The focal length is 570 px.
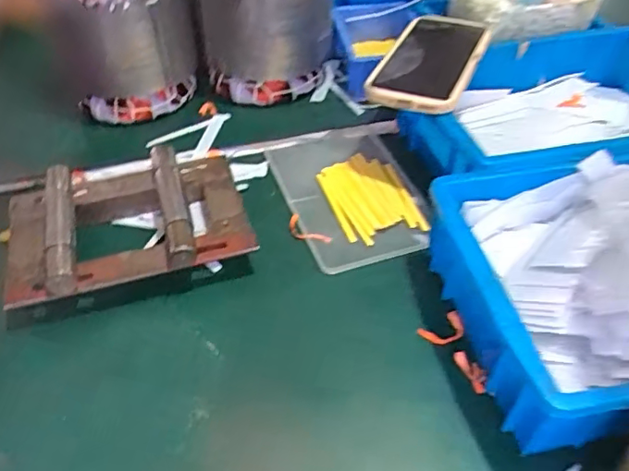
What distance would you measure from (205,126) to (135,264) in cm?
23.2

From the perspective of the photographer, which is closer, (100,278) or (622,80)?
(100,278)

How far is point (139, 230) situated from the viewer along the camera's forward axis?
52.8 cm

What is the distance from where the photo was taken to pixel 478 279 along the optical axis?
372 millimetres

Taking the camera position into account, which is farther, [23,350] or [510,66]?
[510,66]

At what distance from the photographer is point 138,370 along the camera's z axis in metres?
0.415

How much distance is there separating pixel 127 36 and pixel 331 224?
0.306 meters

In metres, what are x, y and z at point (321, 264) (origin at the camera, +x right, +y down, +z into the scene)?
(0.006, 0.025, 0.486)

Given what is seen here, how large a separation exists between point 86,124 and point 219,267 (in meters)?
0.277

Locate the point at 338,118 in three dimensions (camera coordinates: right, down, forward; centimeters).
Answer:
(2.6, -13.0, 63.3)

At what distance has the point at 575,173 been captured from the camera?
0.446 m

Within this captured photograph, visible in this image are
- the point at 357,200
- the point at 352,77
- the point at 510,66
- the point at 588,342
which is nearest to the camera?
the point at 588,342

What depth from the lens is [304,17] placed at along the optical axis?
0.617 m

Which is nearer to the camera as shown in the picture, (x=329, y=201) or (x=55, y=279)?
(x=55, y=279)

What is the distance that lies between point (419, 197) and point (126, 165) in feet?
0.951

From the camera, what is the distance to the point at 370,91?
0.502 metres

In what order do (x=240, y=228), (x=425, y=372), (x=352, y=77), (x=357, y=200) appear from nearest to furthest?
(x=425, y=372) → (x=240, y=228) → (x=357, y=200) → (x=352, y=77)

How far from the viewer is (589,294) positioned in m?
0.361

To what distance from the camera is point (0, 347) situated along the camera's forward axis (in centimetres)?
43.0

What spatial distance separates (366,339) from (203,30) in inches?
15.27

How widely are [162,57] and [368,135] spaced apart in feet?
0.773

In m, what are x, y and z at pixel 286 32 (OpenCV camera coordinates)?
(-0.030, -0.217, 0.611)

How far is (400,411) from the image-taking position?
1.278 ft
